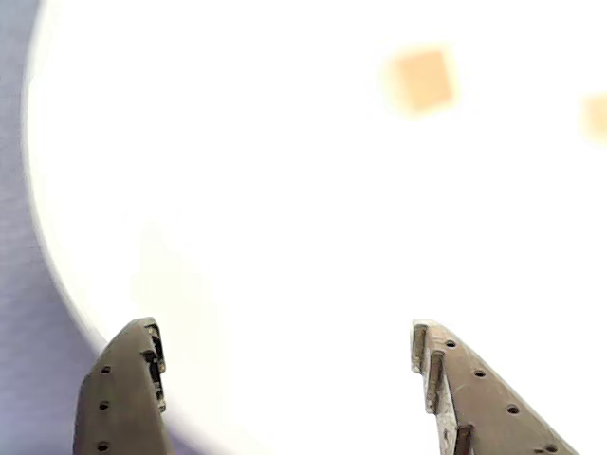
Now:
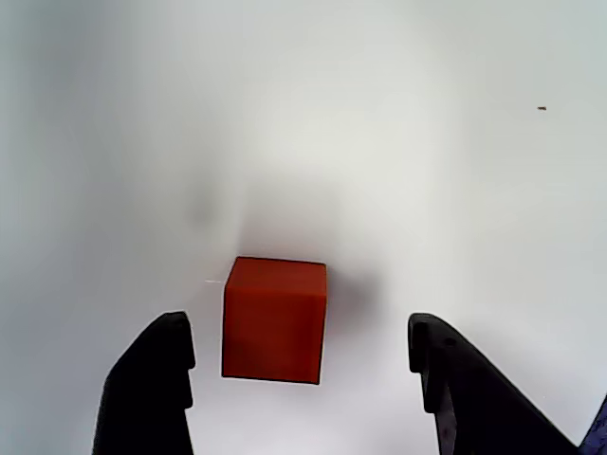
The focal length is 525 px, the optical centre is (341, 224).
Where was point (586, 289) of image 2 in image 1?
out of view
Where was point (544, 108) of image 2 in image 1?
out of view
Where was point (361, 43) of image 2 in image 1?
out of view
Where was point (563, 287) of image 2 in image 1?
out of view
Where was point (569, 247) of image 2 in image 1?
out of view
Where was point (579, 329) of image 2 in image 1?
out of view
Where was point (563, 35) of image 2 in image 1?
out of view
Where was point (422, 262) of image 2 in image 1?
out of view
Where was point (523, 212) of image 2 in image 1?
out of view
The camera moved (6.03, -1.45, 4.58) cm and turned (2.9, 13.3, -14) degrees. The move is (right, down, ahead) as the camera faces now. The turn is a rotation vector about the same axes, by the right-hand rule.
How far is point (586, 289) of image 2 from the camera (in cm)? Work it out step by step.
Same point in image 1: out of view, so can't triangulate
Depth by eye ≈ 12.8 cm
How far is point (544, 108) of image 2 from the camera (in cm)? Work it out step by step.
Same point in image 1: out of view, so can't triangulate
Depth by eye ≈ 12.0 cm
